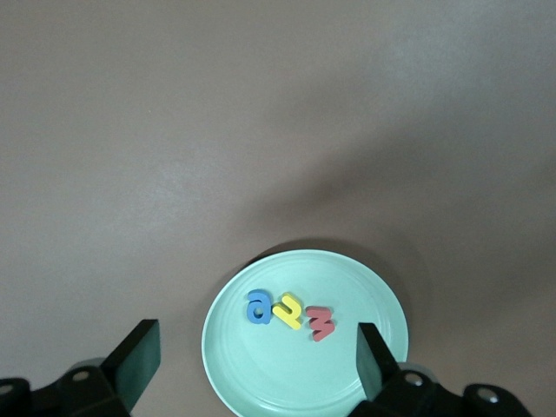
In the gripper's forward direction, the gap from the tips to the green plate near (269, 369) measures 18 cm.
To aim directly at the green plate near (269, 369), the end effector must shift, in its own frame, down.
